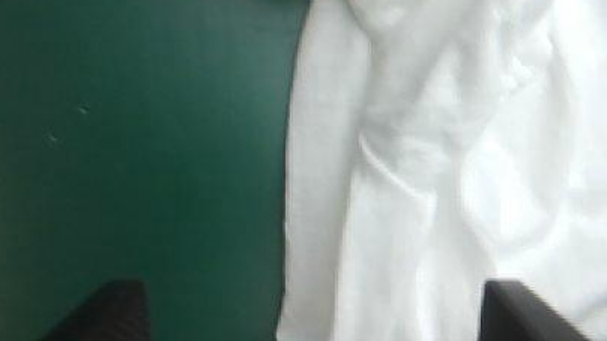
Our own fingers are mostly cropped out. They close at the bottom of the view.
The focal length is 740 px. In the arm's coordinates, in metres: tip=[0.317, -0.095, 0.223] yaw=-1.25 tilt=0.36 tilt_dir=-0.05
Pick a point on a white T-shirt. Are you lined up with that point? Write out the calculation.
White T-shirt: pixel (547, 87)
Going straight down, the gripper lands at: (261, 216)
Error right in the picture ≈ 0.104 m
Error up in the picture ≈ 0.043 m
Picture right, in the arm's axes = (cos(yaw), sin(yaw)) = (cos(-1.25), sin(-1.25)) = (0.315, -0.949)
Picture up, in the arm's axes = (-sin(yaw), cos(yaw)) = (0.949, 0.315)
Move = error right * picture right + error up * picture up = 0.104 * (0.315, -0.949) + 0.043 * (0.949, 0.315) = (0.074, -0.085) m
New position = tip + move = (0.317, -0.095) + (0.074, -0.085) = (0.391, -0.180) m
Distance to move = sqrt(0.074^2 + (-0.085)^2) = 0.113 m
Lined up (within 0.02 m)? 0.113 >= 0.02, so no
